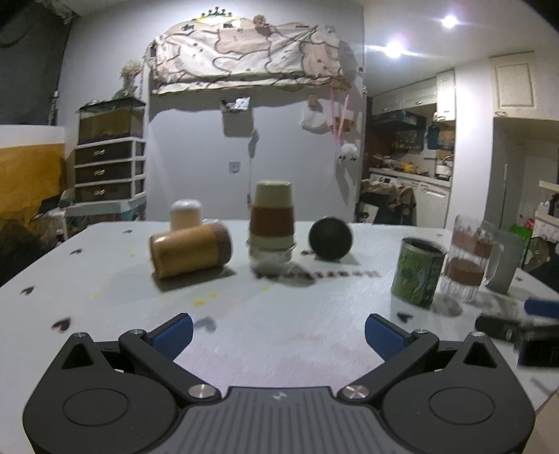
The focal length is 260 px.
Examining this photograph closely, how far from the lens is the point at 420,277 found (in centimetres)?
32.4

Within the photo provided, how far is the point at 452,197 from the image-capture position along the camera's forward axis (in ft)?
5.841

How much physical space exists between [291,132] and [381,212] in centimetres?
69.8

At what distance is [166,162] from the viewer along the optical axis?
45.79 inches

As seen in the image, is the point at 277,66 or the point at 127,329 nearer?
the point at 127,329

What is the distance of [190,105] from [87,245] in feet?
3.020

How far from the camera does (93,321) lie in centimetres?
25.4

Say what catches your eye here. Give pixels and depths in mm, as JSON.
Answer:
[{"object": "green tin", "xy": [418, 271], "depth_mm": 324}, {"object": "tan wooden cup", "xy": [190, 253], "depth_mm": 372}, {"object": "brown sleeve", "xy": [273, 213], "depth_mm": 394}]

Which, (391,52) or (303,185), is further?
(391,52)

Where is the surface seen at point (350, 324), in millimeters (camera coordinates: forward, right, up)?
(297, 85, -83)

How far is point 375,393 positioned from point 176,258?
0.347 m

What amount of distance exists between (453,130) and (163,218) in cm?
248.0

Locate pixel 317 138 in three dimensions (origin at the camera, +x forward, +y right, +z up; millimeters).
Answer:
(1214, 195, 587)

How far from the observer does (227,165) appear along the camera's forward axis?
1217 mm

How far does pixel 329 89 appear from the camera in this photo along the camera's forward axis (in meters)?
1.109

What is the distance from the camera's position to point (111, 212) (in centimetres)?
92.9

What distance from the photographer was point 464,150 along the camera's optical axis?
61.13 inches

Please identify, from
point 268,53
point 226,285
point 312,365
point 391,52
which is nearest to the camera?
point 312,365
